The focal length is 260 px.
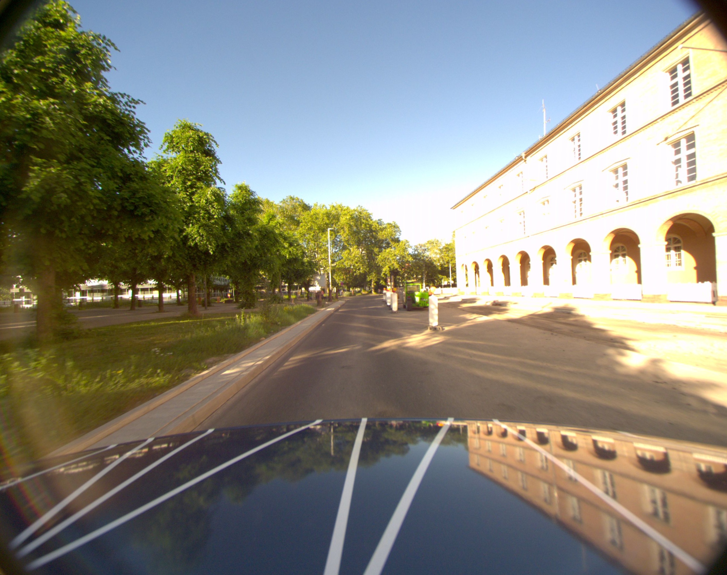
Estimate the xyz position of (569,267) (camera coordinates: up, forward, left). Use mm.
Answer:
(1827, 20356, -16340)

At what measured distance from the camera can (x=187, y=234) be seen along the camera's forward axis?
11722mm

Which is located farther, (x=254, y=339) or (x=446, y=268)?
(x=446, y=268)

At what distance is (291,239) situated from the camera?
1112 inches

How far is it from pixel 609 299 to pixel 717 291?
548 cm

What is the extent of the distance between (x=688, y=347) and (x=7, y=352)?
18.1m

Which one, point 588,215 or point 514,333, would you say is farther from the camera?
point 588,215

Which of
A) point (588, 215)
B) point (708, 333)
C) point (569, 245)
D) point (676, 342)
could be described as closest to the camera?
point (676, 342)

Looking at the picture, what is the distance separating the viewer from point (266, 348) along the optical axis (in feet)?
22.0

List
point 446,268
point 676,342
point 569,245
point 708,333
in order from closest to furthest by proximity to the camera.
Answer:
point 676,342 → point 708,333 → point 569,245 → point 446,268

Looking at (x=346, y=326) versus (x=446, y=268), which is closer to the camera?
(x=346, y=326)

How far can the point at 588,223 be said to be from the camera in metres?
18.1

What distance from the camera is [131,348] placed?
7101 mm

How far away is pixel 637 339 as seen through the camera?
310 inches

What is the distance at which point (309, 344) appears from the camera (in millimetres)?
7656

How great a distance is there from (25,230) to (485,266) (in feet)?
117

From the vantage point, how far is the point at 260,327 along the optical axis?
28.4 ft

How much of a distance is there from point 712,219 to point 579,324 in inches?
327

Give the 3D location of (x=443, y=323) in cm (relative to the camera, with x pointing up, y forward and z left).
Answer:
(-145, 1115, -344)

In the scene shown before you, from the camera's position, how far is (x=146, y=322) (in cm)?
1368

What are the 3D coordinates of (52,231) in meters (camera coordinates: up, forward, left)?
(1.60, 6.99, 8.57)

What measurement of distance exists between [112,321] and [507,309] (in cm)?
2561

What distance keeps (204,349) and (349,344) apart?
146 inches
